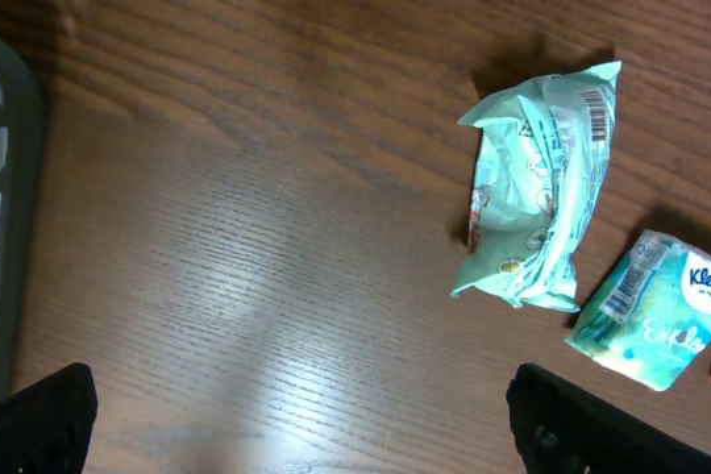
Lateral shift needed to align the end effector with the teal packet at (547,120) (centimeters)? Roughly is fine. The lateral move that lines the hand up with the teal packet at (547,120) is 11 centimeters to the right.
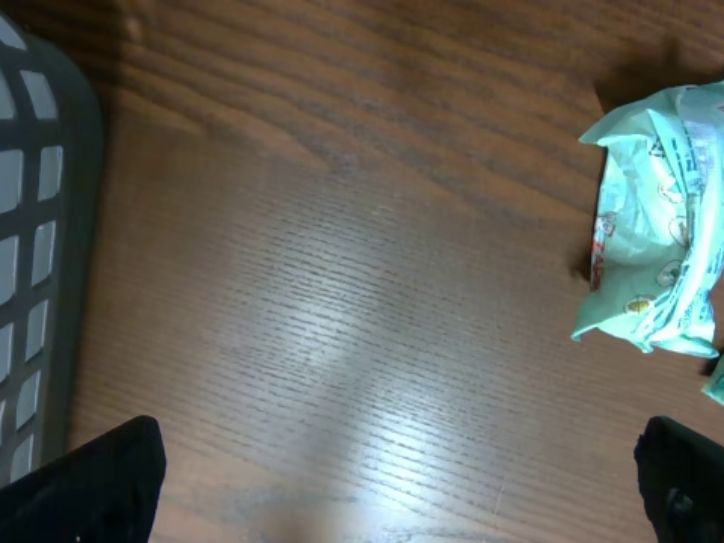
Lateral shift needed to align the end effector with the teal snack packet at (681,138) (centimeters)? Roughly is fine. The lateral move that lines the hand up with the teal snack packet at (681,138) is 11 centimeters to the right.
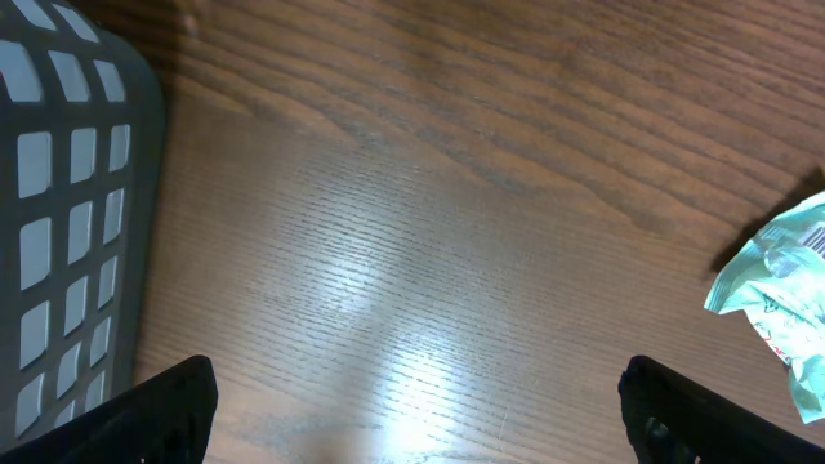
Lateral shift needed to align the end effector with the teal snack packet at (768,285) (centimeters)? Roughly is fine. The lateral move that lines the hand up with the teal snack packet at (768,285) is 20 centimeters to the right.
